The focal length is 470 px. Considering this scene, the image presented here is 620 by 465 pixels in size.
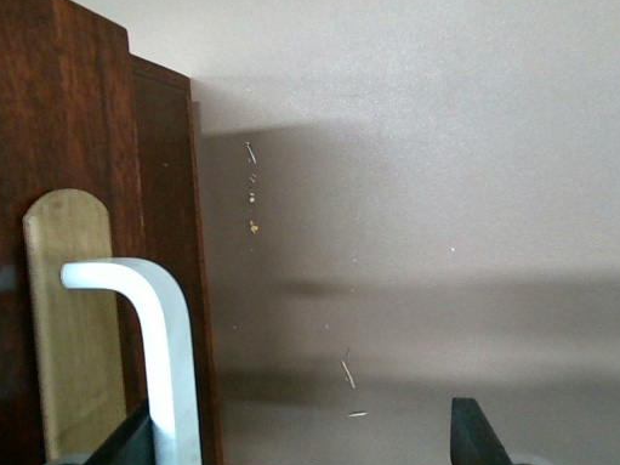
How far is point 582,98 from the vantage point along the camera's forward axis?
0.724ft

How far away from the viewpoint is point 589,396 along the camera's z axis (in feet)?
0.759

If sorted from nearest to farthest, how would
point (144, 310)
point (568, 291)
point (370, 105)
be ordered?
point (144, 310)
point (568, 291)
point (370, 105)

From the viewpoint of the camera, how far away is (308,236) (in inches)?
10.87

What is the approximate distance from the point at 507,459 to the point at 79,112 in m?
0.165

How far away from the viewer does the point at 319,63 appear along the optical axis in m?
0.265

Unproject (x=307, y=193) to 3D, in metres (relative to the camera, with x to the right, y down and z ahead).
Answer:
(-0.001, -0.022, 0.274)

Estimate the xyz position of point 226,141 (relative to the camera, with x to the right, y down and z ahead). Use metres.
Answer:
(-0.050, -0.055, 0.289)

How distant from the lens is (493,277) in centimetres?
24.3

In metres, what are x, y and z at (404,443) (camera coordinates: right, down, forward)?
(0.055, 0.122, 0.267)

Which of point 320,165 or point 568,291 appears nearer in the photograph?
point 568,291

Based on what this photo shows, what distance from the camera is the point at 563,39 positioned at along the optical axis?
0.726 feet

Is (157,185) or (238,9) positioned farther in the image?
(238,9)

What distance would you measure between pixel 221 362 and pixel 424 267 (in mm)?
143

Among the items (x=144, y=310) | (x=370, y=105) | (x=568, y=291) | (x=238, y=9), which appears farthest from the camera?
(x=238, y=9)

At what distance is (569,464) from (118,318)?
0.234 m

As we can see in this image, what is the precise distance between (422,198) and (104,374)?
17.2 centimetres

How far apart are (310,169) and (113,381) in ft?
0.511

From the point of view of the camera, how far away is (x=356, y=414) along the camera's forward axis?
276 millimetres

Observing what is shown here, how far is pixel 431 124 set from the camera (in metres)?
0.247

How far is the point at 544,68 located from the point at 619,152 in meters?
0.055

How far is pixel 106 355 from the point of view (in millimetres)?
158

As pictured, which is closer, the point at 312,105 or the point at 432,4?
the point at 432,4
